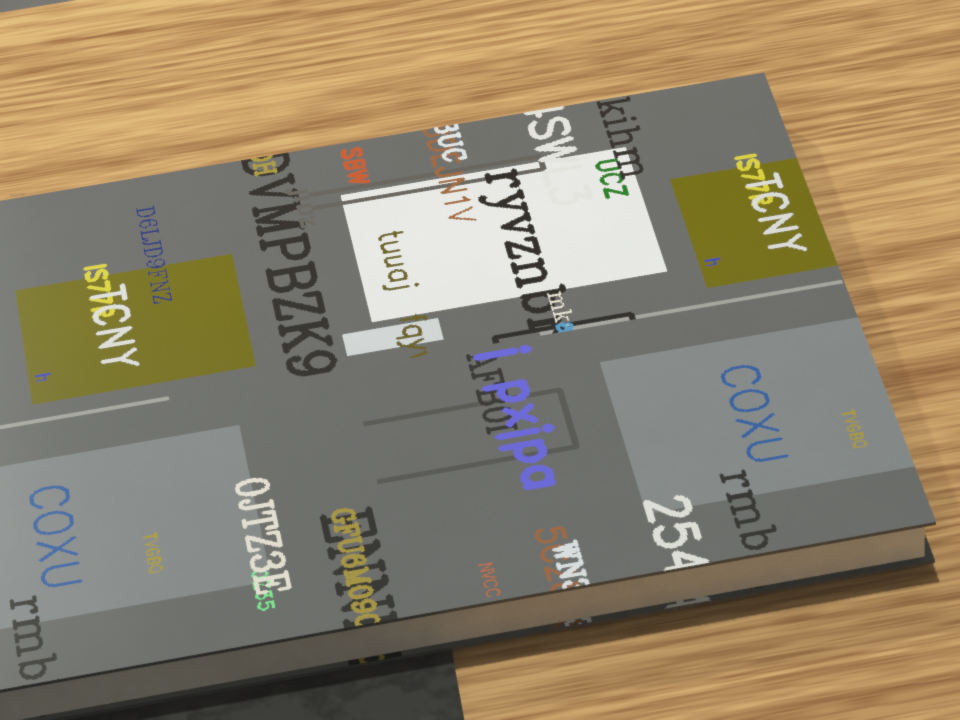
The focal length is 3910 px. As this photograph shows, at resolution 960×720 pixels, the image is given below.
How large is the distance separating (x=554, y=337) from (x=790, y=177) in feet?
0.251

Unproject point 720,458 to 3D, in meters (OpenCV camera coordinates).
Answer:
(0.053, 0.022, 0.858)

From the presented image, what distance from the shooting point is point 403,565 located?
2.759ft

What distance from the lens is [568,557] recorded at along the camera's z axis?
840 millimetres

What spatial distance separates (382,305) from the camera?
901 millimetres

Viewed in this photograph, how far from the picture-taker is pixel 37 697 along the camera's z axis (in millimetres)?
828

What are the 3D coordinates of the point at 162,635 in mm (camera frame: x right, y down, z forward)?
(-67, 58, 830)

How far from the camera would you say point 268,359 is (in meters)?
0.890

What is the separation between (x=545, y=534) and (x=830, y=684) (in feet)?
0.228

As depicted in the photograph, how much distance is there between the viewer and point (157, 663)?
825mm

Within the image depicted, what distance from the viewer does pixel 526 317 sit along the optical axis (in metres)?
0.895

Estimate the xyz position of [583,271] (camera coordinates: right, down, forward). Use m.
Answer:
(0.024, -0.020, 0.905)

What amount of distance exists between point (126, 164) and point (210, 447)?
0.120 m

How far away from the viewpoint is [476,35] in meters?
0.994

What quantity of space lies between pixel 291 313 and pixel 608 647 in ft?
0.389

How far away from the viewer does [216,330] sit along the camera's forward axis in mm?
898

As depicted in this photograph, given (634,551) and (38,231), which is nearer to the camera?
(634,551)

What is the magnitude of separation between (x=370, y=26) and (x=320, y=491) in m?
0.181

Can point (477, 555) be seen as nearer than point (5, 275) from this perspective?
Yes

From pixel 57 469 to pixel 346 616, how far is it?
0.267 ft

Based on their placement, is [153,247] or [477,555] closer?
[477,555]
